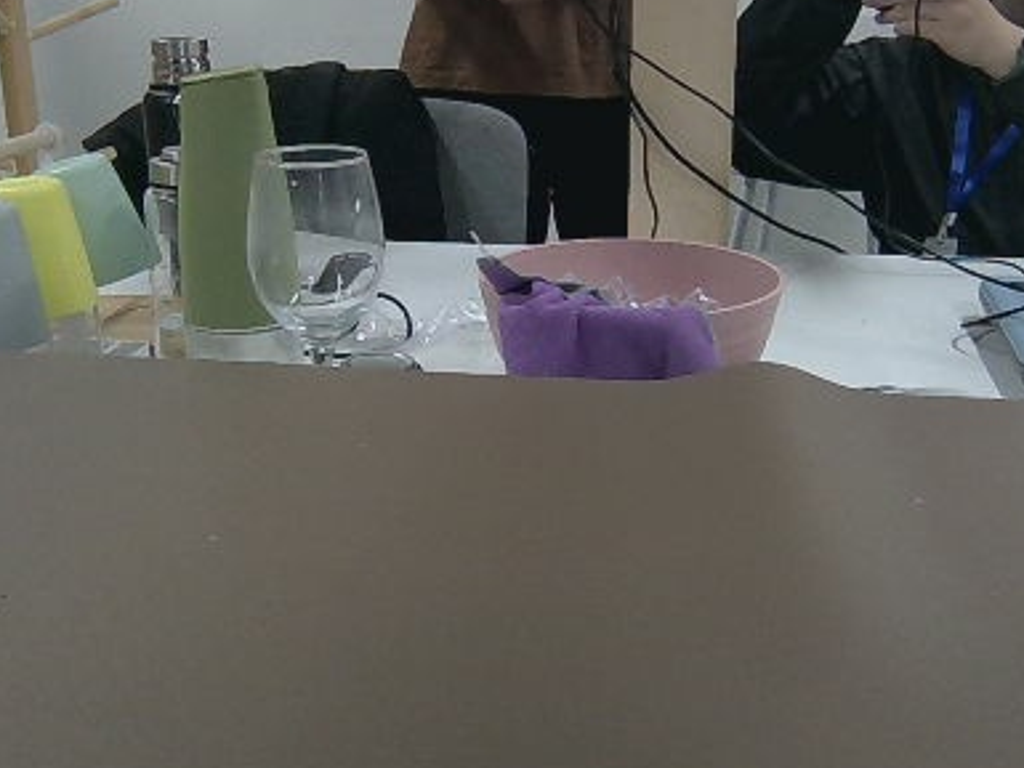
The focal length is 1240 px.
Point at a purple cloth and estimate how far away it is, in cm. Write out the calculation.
Position in the image: (557, 333)
Edges: (499, 324), (712, 333)
Size in the image = √((712 − 499)² + (333 − 324)²) = 213 px
Real size ≈ 12.3 cm
Depth = focal length × real size / size in the image = 1240 × 12.3 / 213 = 71.6 cm
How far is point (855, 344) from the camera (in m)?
0.98
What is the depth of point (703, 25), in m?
1.12
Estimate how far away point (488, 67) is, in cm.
153.2
